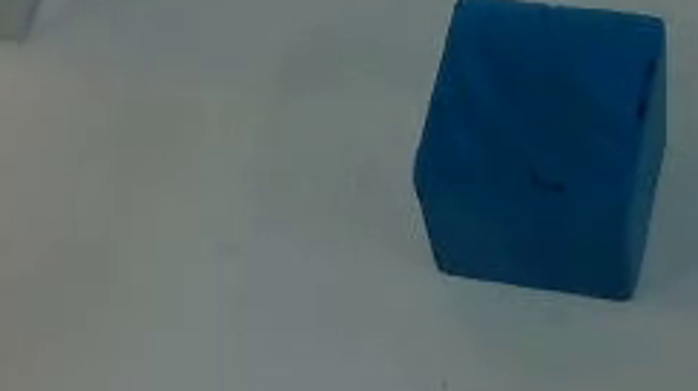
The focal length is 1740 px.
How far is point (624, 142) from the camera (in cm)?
38.2
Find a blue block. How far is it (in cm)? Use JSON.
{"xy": [538, 165], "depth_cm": 38.3}
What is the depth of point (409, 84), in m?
0.46
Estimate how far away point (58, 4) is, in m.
0.48
